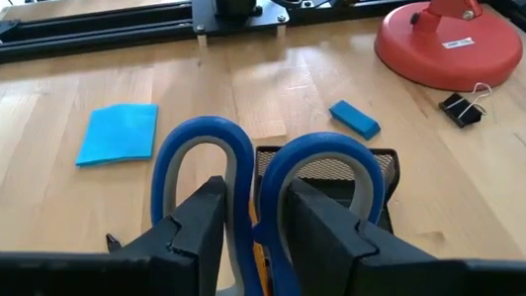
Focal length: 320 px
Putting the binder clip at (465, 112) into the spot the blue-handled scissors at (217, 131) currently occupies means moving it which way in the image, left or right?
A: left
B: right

A: left

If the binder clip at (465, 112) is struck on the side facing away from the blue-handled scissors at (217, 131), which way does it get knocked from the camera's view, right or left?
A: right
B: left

B: left

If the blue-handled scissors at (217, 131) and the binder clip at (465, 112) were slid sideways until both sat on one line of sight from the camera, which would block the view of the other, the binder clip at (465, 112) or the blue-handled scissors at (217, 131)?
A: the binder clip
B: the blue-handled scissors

B: the blue-handled scissors

